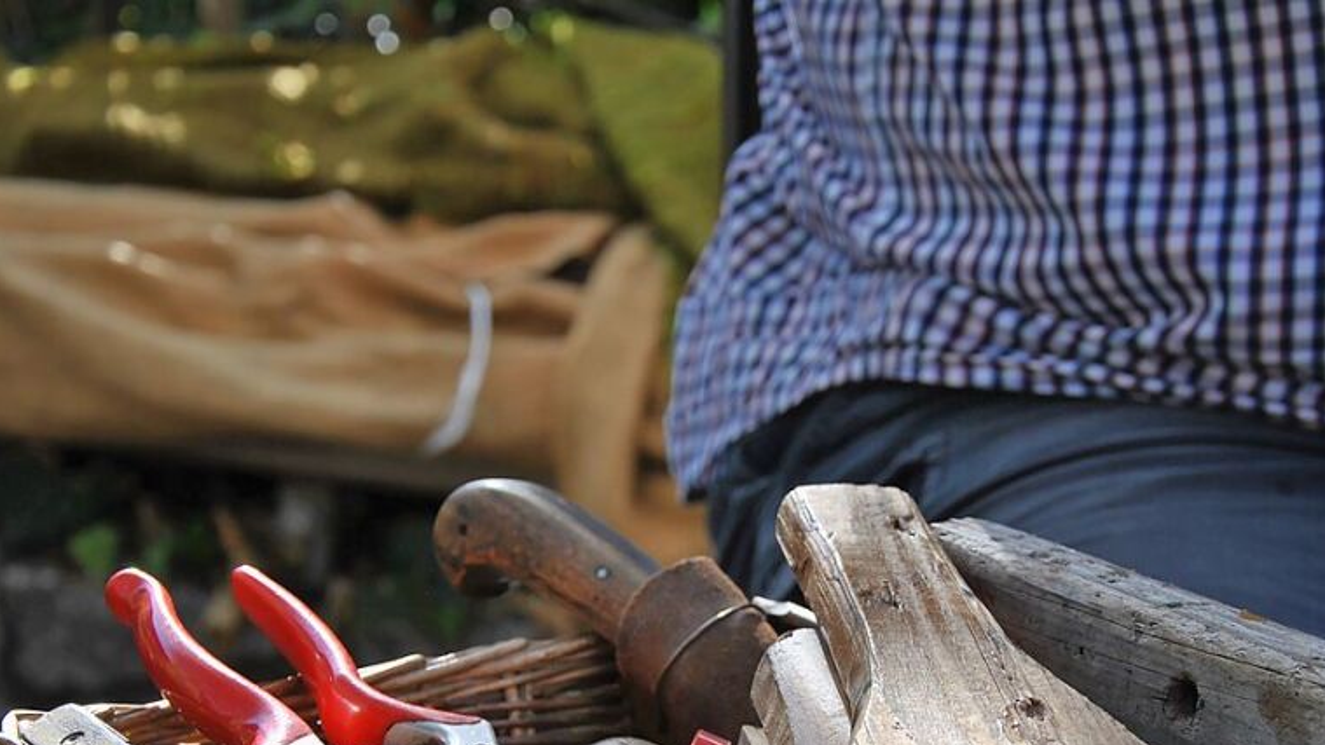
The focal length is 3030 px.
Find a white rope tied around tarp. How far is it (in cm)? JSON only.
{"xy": [468, 377], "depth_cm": 228.9}
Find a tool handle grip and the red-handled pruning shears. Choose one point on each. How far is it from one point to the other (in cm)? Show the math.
Tool handle grip: at (327, 665), depth: about 123.3 cm
Red-handled pruning shears: at (339, 710), depth: about 121.2 cm
Gap in the image plane: about 1.9 cm
Depth gap = 123.3 - 121.2 = 2.1 cm
Distance = sqrt(gap in the image plane^2 + depth gap^2) = sqrt(1.9^2 + 2.1^2) = 2.8 cm
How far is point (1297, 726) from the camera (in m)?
1.09
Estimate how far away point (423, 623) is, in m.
2.48
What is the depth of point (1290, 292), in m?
1.32
